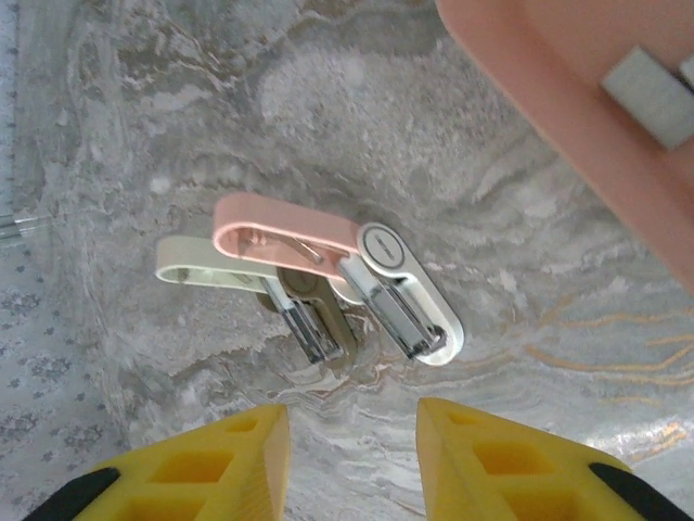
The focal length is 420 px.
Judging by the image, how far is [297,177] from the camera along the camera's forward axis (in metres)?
0.218

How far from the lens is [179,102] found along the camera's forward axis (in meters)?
0.269

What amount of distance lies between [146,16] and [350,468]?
310 mm

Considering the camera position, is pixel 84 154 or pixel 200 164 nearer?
pixel 200 164

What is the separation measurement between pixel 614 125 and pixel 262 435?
12.7 cm

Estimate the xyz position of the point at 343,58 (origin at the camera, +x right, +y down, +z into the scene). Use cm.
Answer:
(-0.2, -8.6, 18.0)

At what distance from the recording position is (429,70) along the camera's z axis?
0.513ft

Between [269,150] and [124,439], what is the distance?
1.814 ft

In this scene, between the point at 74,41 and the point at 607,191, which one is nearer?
the point at 607,191

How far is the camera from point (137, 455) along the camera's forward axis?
0.225 feet

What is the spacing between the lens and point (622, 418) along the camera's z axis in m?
0.146

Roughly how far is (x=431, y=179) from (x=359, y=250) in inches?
1.58

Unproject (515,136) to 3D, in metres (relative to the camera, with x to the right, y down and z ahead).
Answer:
(0.057, -0.042, 0.143)

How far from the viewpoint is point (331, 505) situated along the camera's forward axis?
0.284 metres

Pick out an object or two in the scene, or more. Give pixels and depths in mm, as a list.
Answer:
- stapler (369, 261): 167 mm

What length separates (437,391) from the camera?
7.74 inches

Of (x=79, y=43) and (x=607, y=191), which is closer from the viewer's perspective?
(x=607, y=191)

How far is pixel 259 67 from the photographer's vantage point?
0.214m
